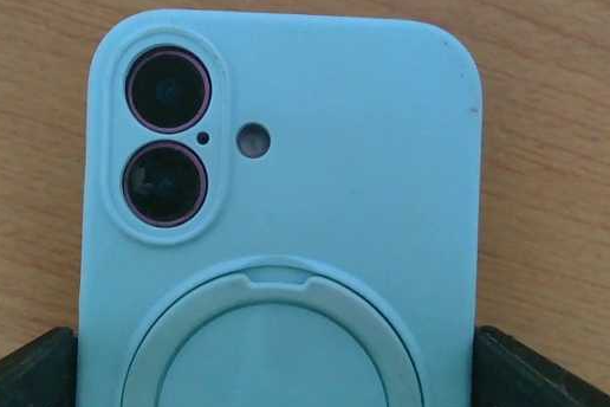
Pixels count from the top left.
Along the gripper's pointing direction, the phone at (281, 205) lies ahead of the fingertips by 6 mm.
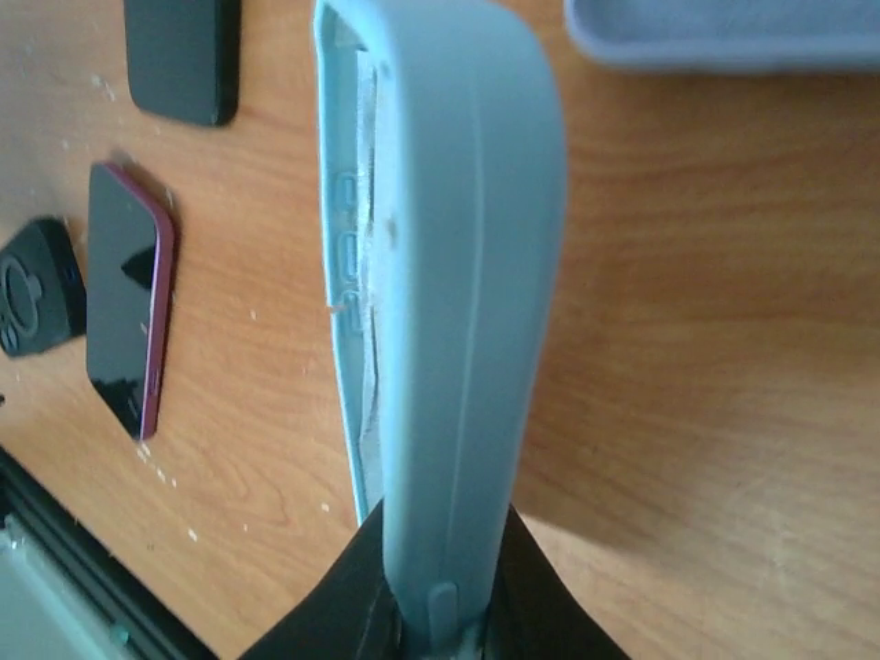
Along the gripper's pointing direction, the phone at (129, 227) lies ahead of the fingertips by 178 mm.
